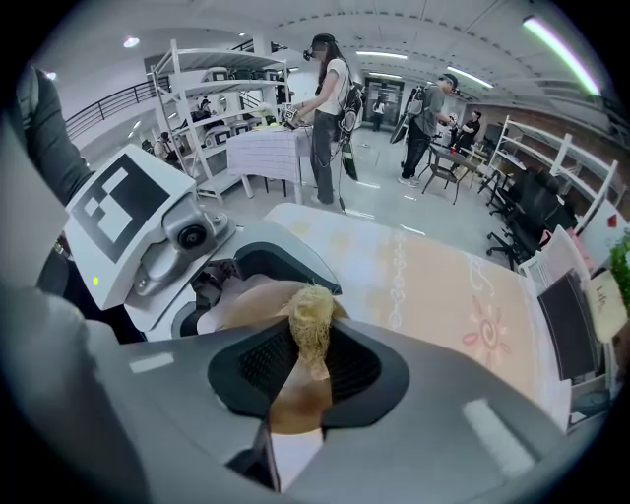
**Question:** Taking point (434, 341) as the closer one, how much farther is point (241, 185), in inches? A rough figure will do.
**Answer:** 70 inches

**Question:** Distance of the loofah at pixel (312, 318) from the lens, in inches? A rough figure will do.
**Answer:** 3 inches

**Question:** Estimate the camera's range to the bowl at pixel (252, 295). (Unit: inches) A rough figure will do.
**Answer:** 5 inches

**Question:** Which one is closer up, point (220, 333) or point (221, 178)?
**Answer:** Point (220, 333)

